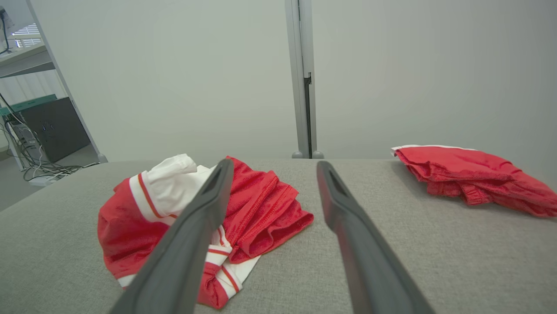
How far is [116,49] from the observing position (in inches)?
28.69

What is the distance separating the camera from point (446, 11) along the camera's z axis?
1.558 ft

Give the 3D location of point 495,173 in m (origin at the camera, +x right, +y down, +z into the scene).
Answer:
(0.254, 0.023, 0.235)

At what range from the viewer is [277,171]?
39.8 centimetres

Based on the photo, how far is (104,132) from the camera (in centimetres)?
93.3

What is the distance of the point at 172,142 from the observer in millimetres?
858

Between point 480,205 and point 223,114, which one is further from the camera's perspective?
point 223,114

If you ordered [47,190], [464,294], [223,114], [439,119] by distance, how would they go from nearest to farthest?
[464,294] → [47,190] → [439,119] → [223,114]

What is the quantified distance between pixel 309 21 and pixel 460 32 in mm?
366

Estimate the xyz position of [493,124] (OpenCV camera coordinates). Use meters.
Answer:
(0.592, -0.078, 0.554)

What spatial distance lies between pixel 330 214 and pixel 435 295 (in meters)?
0.18

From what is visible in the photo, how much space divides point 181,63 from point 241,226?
0.65m

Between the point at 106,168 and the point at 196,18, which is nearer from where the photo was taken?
the point at 106,168

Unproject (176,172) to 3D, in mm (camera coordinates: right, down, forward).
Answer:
(-102, 19, 217)

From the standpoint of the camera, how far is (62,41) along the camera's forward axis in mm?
768

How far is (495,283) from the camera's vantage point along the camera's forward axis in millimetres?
175

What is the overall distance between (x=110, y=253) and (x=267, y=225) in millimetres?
157

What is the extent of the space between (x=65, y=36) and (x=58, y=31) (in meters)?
0.03

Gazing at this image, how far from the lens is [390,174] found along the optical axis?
0.35m

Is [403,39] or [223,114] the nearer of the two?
[403,39]

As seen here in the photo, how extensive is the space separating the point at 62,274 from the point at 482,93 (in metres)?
0.90

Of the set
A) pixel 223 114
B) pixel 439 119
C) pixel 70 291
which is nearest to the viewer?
pixel 70 291

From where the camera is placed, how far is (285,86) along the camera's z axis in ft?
2.12
